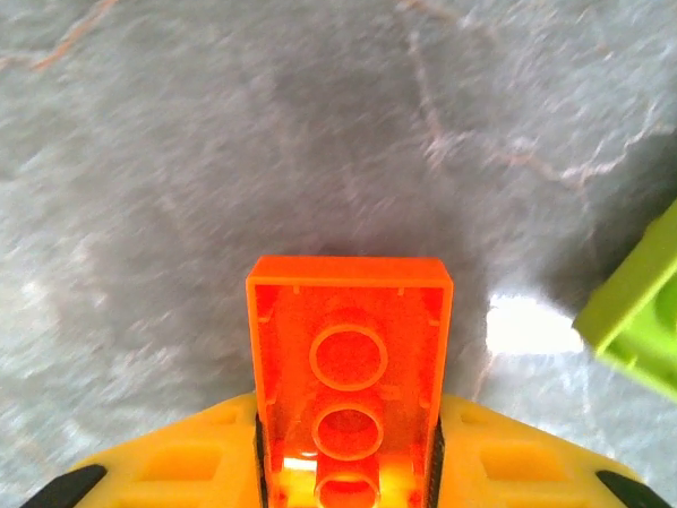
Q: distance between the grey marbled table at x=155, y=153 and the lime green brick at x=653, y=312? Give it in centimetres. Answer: 9.5 cm.
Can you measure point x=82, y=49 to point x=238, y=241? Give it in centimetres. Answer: 4.2 cm.
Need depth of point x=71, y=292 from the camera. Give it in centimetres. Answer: 9.1 cm.
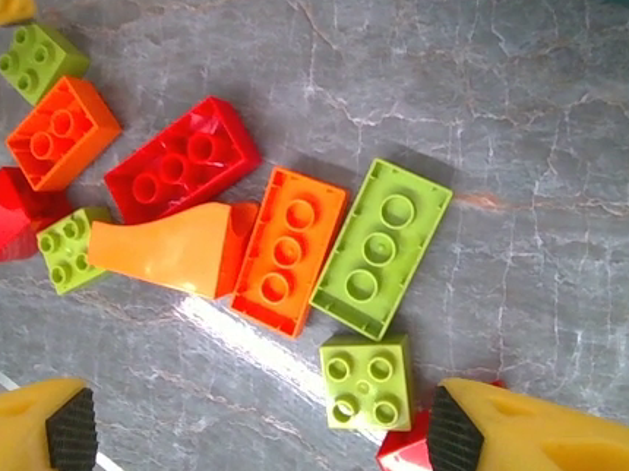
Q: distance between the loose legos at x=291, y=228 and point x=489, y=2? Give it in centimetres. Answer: 11.5 cm.
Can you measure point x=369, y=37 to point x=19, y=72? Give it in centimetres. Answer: 17.0 cm.
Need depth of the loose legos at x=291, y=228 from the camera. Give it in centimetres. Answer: 23.2 cm.
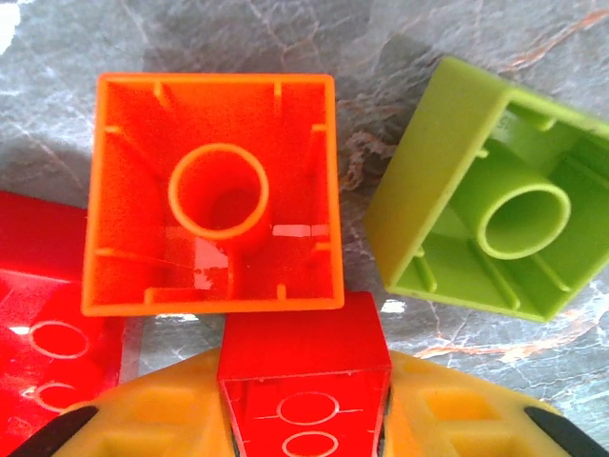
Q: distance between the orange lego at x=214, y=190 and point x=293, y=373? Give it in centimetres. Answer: 3.5 cm.
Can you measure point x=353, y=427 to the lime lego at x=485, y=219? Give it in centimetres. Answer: 5.6 cm.
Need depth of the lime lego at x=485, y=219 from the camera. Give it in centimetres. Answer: 5.2 cm.
